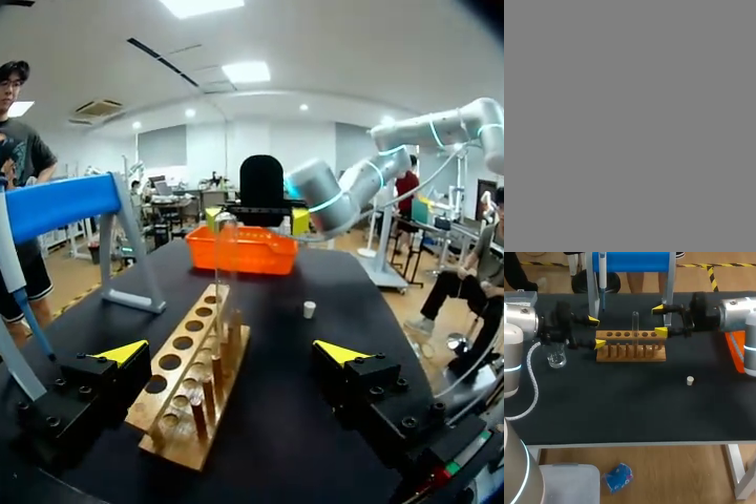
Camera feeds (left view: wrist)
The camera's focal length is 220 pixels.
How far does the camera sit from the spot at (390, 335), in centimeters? 33.6
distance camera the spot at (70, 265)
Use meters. 2.391
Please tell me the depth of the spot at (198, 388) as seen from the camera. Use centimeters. 22.7
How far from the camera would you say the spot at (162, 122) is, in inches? 173.6
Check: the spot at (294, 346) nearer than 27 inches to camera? Yes.
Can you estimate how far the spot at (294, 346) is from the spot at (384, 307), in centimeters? 25.3
